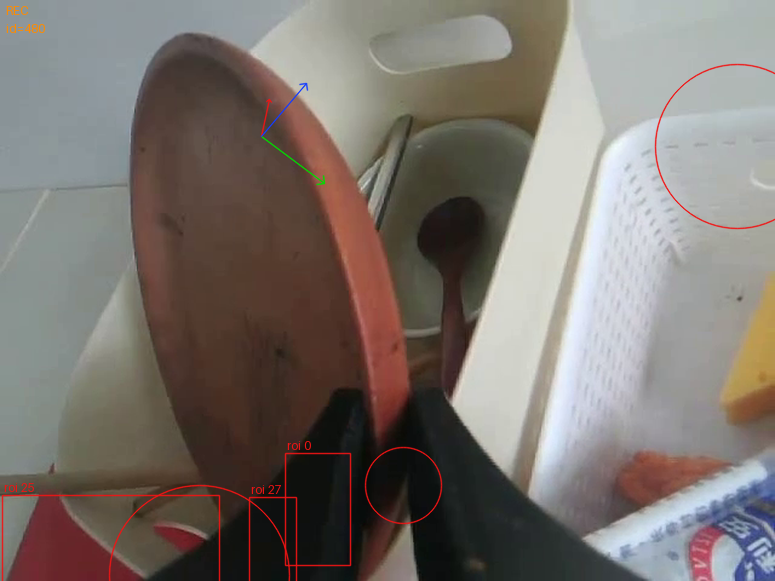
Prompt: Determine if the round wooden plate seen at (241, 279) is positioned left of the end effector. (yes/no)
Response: Yes.

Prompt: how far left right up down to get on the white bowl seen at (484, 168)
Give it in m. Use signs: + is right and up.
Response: (0.054, 0.011)

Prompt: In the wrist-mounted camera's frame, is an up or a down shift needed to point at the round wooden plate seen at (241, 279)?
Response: up

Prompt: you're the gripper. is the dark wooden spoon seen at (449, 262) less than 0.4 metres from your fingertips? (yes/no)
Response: Yes.

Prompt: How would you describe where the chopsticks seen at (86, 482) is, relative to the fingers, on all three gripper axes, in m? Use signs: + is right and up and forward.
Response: (-0.113, -0.082, 0.085)

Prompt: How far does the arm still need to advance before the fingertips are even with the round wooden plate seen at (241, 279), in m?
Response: 0.058

